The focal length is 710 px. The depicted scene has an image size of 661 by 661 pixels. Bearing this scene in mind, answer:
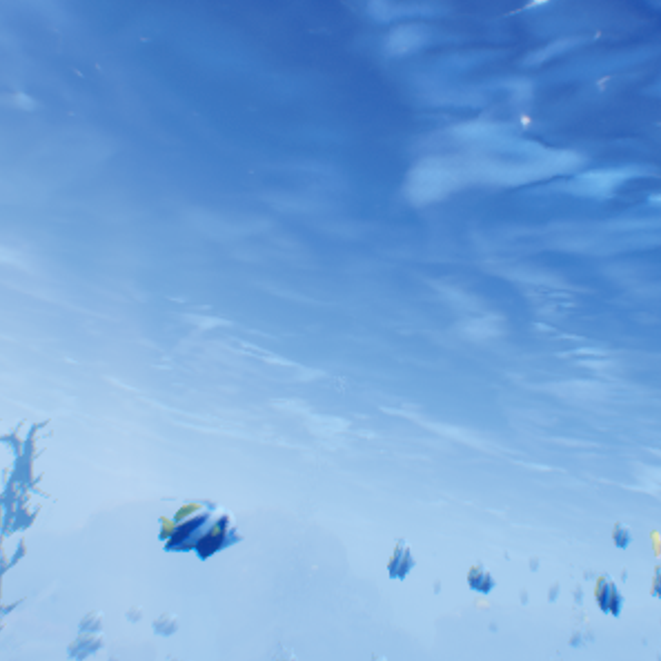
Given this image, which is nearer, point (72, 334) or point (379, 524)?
point (72, 334)

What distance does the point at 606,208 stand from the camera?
1189cm

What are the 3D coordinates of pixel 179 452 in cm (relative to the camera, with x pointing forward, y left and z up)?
(5098, 1013, -806)

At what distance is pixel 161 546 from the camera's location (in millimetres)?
40784

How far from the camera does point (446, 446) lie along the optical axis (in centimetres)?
3054

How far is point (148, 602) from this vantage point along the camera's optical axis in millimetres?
43075

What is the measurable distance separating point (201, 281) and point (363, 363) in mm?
6092

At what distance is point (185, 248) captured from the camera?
1824 cm

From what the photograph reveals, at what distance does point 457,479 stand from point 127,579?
19319mm

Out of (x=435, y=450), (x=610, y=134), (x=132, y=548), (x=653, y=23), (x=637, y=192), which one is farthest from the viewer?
(x=132, y=548)

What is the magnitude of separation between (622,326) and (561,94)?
7.84 metres

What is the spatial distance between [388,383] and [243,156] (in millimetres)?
12670

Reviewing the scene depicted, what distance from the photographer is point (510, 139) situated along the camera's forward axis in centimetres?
1087

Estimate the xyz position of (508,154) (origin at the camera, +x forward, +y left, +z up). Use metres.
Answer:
(11.25, -2.94, 2.91)

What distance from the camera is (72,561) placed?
134 feet

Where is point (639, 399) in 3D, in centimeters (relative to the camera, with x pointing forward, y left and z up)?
(1988, -880, -190)

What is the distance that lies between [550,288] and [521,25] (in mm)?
7488

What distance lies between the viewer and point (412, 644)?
1506 inches

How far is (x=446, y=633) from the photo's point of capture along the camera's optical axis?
137 ft

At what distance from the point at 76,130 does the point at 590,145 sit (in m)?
9.85

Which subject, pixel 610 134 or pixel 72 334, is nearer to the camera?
pixel 610 134

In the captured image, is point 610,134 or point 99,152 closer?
point 610,134

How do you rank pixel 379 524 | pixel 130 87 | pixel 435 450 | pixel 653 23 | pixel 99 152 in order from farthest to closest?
pixel 379 524
pixel 435 450
pixel 99 152
pixel 130 87
pixel 653 23
